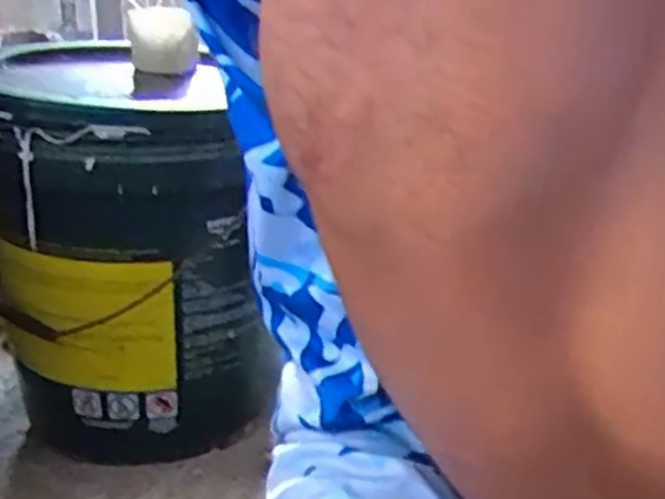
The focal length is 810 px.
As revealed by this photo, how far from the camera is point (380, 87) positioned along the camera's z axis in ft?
0.526

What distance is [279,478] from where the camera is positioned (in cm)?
31.7

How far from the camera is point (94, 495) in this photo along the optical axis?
0.733 metres

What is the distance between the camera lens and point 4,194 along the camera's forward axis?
633mm

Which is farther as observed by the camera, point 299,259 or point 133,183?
point 133,183

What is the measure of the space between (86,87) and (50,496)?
0.358m

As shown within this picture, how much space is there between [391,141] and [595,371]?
0.328ft

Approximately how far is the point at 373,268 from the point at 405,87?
48mm

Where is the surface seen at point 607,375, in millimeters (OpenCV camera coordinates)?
(77, 35, 220)

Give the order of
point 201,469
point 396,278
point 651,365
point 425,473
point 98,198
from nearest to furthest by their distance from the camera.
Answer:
point 396,278 → point 651,365 → point 425,473 → point 98,198 → point 201,469

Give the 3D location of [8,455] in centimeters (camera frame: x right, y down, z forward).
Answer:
(-30.9, 19.7, 79.4)

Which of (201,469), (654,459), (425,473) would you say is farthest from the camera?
(201,469)

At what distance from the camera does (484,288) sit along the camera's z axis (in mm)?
190

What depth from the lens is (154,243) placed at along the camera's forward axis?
0.662m

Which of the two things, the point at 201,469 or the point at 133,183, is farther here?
the point at 201,469

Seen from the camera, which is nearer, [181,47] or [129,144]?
[129,144]

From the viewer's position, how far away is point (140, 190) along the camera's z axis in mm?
627

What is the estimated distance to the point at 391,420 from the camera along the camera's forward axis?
0.323m

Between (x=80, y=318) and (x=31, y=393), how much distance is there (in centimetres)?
20.0

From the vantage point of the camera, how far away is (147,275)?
658 millimetres

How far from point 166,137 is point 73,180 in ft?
0.280

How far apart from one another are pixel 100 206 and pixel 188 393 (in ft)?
0.676

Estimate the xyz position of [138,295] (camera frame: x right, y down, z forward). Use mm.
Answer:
(-154, 37, 658)
